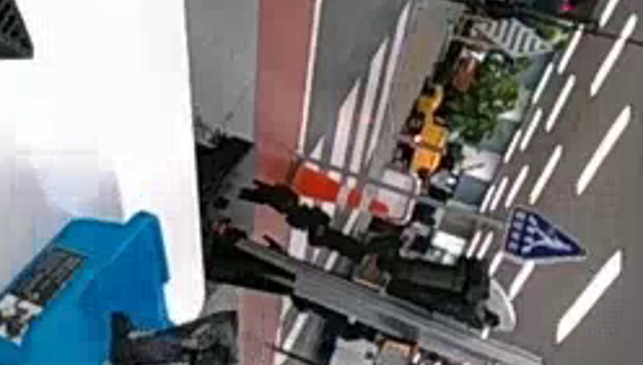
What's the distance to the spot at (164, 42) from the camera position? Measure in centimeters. 55.0 cm
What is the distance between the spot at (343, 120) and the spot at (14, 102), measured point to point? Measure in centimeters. 510.8 cm
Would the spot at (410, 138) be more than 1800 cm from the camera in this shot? no
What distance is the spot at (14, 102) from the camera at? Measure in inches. 14.8 in
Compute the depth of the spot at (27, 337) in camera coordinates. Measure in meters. 0.369 m
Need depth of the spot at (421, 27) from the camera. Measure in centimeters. 841.2 cm
